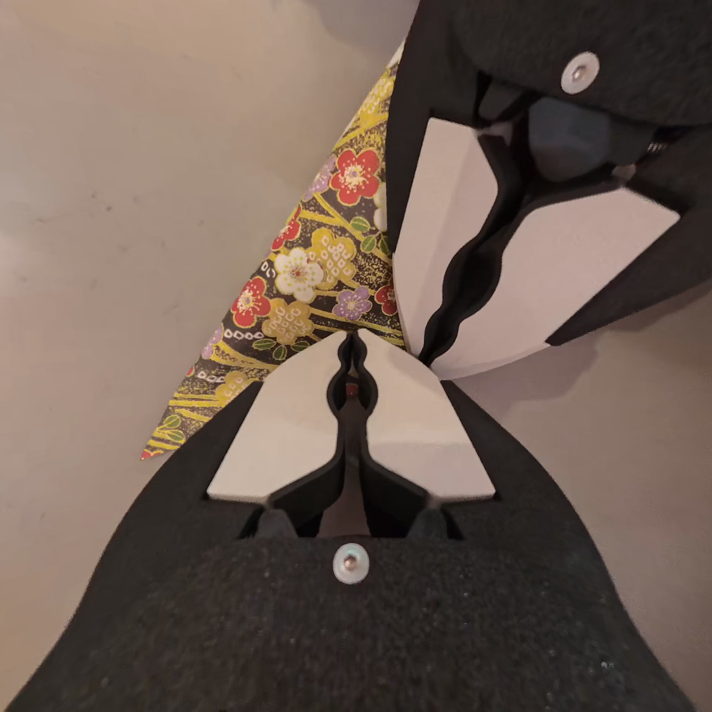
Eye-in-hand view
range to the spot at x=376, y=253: 120 millimetres
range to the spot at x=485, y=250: 110 millimetres
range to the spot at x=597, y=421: 141 millimetres
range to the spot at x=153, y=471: 147 millimetres
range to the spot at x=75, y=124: 158 millimetres
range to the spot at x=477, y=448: 73 millimetres
